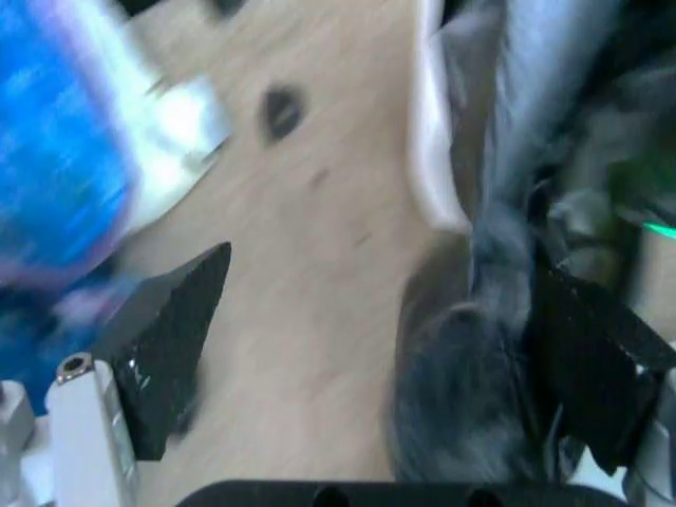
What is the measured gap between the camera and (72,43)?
0.36m

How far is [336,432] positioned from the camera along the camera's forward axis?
38.7 centimetres

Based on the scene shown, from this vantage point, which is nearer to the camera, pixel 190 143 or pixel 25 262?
pixel 25 262

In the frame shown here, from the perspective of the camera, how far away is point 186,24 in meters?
0.50

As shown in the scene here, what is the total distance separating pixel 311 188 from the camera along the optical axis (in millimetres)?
443

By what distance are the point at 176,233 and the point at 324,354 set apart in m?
0.23

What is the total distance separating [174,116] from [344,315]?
0.912ft

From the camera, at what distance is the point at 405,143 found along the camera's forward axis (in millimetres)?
444

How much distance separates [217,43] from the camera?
488 mm

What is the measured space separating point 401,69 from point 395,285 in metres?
0.22

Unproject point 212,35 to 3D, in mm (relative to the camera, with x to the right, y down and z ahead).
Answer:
(-176, -237, 491)

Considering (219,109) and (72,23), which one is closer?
(72,23)

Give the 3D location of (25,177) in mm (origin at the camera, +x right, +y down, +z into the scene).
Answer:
(-286, -54, 315)

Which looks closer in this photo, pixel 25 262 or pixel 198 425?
pixel 25 262

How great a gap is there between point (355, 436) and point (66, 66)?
419mm

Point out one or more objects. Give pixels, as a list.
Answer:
- garbage bag (495, 350)

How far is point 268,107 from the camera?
466 millimetres

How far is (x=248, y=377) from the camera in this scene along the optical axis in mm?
407
